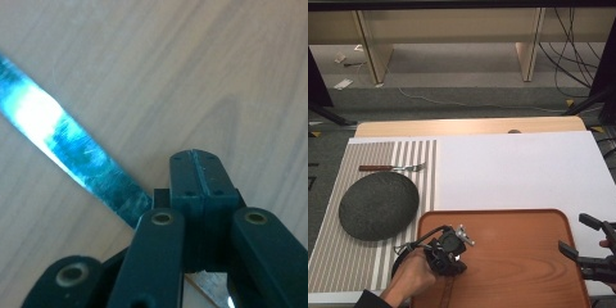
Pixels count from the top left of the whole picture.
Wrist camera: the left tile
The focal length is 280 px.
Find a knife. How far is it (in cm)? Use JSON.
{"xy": [49, 131], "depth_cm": 11.0}
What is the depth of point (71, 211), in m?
0.11
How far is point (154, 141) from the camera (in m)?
0.12
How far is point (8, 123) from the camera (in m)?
0.11
